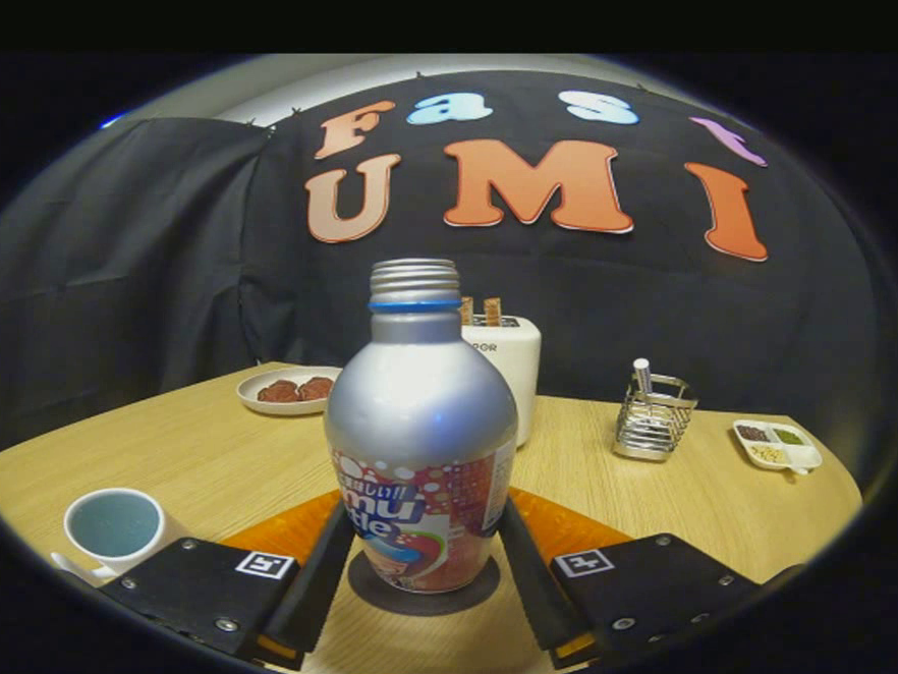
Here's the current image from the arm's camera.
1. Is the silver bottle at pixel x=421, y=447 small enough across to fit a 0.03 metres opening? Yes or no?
no
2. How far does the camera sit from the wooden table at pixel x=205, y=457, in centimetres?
From the lens, the wooden table at pixel x=205, y=457 is about 33.2 centimetres away.
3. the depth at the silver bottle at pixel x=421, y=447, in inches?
Measured from the camera, the silver bottle at pixel x=421, y=447 is 3.6 inches away.
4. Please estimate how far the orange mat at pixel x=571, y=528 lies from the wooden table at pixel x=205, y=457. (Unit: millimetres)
As the crow flies, the orange mat at pixel x=571, y=528 to the wooden table at pixel x=205, y=457 is 391 millimetres.
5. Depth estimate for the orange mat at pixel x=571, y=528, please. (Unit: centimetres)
The camera is separated from the orange mat at pixel x=571, y=528 by 10.0 centimetres.
